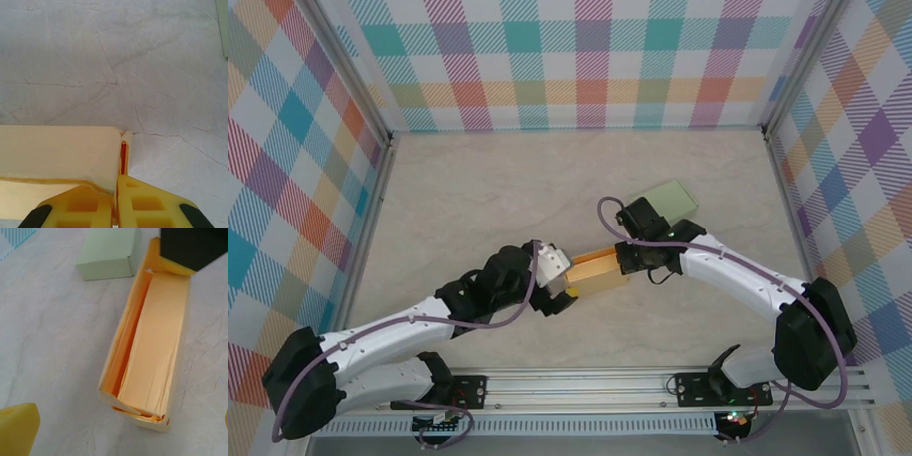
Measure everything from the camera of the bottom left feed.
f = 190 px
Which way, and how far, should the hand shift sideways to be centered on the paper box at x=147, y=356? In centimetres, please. Right by 1.3 centimetres
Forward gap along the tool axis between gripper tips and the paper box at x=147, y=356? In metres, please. About 0.062 metres
